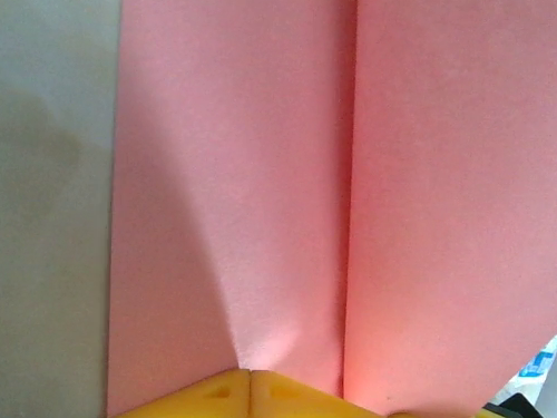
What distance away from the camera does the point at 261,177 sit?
0.245 ft

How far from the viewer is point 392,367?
0.382 feet

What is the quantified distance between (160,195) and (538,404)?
28.11 inches

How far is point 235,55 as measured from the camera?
0.06 meters

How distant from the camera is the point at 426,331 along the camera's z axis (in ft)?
0.35

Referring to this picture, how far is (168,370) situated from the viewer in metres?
0.07

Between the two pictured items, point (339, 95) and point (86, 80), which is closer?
point (86, 80)

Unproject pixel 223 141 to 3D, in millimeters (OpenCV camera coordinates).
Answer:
(-8, -10, 66)

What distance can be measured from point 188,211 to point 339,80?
37mm

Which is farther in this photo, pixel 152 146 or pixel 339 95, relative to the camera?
pixel 339 95

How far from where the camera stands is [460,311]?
0.10m

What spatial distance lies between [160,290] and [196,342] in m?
0.01

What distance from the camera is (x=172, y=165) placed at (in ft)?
0.20

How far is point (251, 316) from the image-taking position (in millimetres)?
84

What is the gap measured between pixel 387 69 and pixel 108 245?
0.05m

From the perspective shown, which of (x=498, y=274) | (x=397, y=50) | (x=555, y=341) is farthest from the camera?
(x=555, y=341)

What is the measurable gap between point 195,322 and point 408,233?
4.7 centimetres

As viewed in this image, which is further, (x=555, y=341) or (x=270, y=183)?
(x=555, y=341)

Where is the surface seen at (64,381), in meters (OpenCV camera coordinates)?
(-0.031, 0.025, 0.060)

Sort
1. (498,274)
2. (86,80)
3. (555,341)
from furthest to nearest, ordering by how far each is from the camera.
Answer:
(555,341) → (498,274) → (86,80)

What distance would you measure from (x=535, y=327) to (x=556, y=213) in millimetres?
30

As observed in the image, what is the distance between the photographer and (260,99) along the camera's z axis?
0.227ft

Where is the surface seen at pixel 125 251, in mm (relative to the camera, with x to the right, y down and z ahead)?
(-22, 6, 61)
